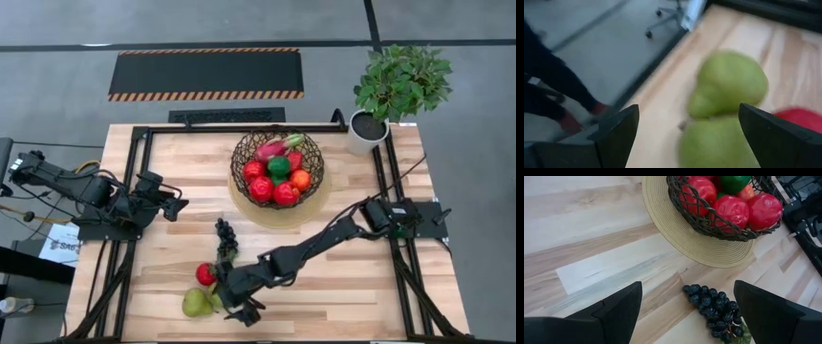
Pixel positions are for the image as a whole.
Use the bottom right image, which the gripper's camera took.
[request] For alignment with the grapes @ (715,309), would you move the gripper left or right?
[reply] right
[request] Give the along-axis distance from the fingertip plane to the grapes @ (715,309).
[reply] 13.4 centimeters
